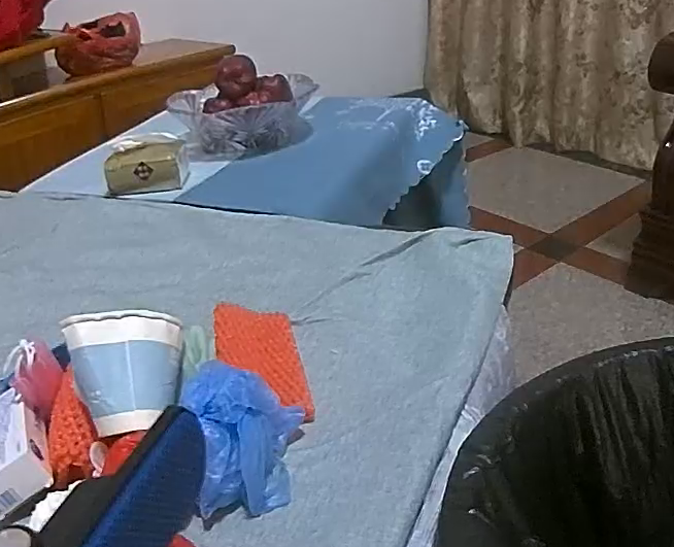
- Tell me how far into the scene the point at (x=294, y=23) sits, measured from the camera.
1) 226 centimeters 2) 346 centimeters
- 1
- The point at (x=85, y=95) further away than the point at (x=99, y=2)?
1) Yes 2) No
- 2
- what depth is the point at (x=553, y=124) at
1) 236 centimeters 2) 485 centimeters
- 1
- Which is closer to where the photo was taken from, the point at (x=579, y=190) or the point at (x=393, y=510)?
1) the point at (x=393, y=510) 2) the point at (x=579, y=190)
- 1
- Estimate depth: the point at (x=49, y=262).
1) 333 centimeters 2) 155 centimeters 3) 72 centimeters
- 3
